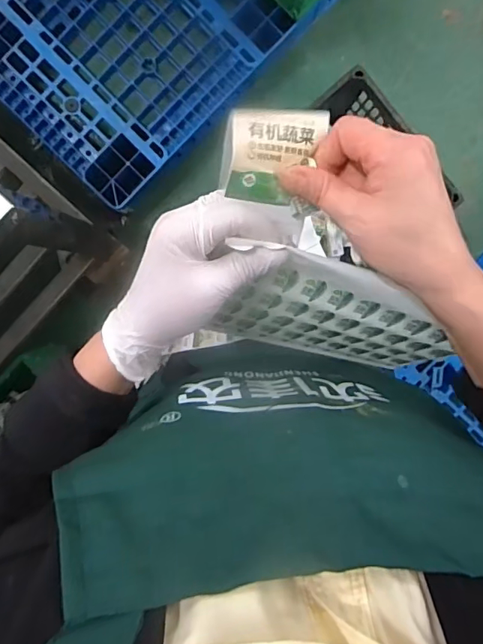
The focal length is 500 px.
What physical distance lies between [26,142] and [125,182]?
0.792 feet

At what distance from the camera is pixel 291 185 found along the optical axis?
289 mm

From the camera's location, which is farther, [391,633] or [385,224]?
[385,224]

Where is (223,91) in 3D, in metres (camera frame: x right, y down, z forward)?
(-0.042, -0.552, 1.194)

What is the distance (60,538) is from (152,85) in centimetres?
118.0

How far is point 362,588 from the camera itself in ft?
0.723

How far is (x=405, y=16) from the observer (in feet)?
4.326

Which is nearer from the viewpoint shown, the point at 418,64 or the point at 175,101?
the point at 175,101

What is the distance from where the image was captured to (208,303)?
12.21 inches

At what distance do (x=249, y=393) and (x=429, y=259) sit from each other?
0.464 ft

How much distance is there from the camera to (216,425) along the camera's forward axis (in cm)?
29.1

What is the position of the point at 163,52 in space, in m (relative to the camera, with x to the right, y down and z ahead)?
(-0.184, -0.640, 1.181)

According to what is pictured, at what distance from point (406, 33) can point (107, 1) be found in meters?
0.774

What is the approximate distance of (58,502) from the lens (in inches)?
10.02

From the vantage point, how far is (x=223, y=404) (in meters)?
0.316

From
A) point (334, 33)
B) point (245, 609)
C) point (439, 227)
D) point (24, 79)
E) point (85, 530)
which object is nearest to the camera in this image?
point (245, 609)

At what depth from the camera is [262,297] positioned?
0.359 m

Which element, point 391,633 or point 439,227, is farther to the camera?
point 439,227

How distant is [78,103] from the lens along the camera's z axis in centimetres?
118.0

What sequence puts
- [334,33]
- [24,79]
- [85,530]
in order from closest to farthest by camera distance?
[85,530] → [24,79] → [334,33]

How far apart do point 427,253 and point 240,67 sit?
1072 millimetres

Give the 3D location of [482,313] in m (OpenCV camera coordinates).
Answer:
(0.136, -0.005, 0.280)

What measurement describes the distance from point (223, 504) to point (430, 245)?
0.173 m
